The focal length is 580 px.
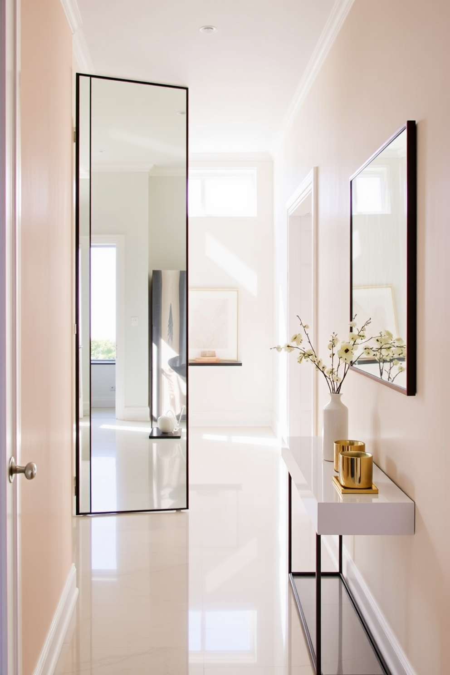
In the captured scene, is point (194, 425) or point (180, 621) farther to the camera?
point (194, 425)

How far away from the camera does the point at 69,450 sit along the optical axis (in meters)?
2.86

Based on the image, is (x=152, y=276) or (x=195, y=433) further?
(x=195, y=433)

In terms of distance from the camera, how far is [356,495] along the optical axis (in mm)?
2088

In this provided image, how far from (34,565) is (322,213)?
259cm

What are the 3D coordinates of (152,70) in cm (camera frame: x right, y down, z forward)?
(-49, -181, 393)

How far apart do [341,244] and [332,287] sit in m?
0.33

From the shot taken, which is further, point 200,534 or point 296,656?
point 200,534

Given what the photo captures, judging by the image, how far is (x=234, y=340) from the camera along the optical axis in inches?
255

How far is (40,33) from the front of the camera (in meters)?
2.18

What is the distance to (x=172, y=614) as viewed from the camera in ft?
8.39

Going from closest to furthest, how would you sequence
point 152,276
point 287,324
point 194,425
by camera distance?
point 152,276, point 287,324, point 194,425

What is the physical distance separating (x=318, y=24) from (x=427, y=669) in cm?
319

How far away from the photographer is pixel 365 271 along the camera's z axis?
101 inches

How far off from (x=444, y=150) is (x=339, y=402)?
1.27 m

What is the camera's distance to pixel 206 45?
3574 mm

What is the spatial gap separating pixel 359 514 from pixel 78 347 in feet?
6.90

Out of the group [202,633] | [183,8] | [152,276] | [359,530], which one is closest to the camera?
[359,530]

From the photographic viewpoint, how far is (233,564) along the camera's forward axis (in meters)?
3.08

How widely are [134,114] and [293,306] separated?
7.29 ft

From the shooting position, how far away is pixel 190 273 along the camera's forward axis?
6434 millimetres

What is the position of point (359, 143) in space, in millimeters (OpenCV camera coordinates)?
(639, -921, 2760)

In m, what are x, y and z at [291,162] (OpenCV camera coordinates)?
(0.57, -1.51, 5.00)
